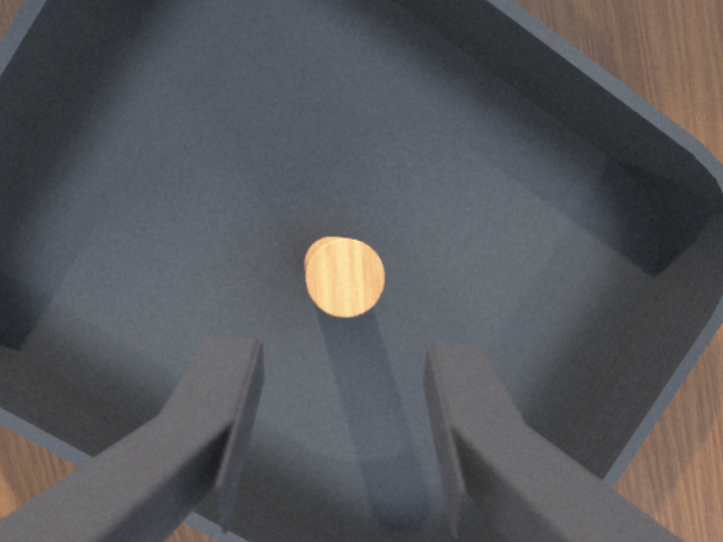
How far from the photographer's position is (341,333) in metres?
0.257

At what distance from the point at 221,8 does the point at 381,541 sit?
0.276 meters

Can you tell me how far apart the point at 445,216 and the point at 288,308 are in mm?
91

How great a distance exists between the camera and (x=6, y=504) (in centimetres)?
24.6

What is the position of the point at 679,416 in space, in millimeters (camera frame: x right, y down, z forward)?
(175, 80, 285)

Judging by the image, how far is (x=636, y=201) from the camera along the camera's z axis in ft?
0.884

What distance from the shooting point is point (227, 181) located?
24.4cm

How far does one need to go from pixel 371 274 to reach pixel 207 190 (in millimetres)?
110

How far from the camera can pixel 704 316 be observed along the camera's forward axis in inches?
9.10

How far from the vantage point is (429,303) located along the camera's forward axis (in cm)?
26.1

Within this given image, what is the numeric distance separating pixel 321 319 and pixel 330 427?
0.184ft

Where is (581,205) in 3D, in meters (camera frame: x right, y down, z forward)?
(0.112, -0.033, 0.266)

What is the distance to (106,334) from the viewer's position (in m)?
0.243

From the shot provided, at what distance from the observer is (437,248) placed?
25.9 centimetres
